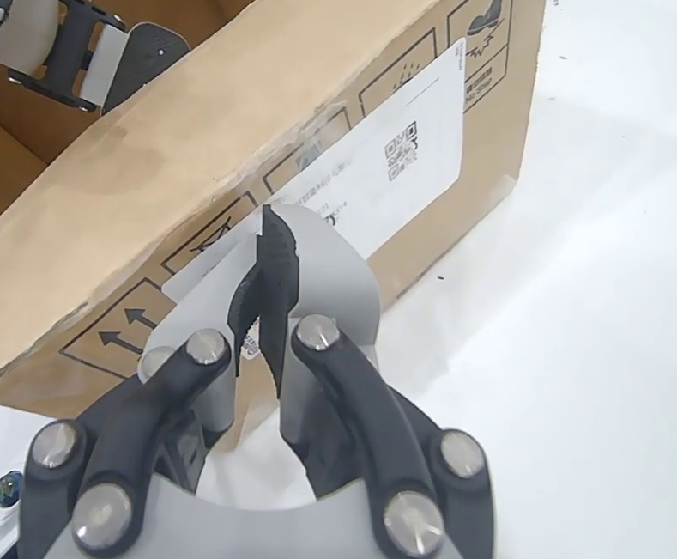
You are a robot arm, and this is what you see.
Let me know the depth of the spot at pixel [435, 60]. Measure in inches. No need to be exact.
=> Roughly 5 in
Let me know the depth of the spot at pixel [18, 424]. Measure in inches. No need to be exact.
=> Roughly 39 in
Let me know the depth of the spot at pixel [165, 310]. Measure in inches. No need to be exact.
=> Roughly 5 in
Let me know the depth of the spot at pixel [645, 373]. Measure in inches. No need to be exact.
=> Roughly 8 in
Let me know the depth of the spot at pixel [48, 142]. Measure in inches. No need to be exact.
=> Roughly 13 in
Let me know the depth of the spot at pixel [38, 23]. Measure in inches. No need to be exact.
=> Roughly 6 in
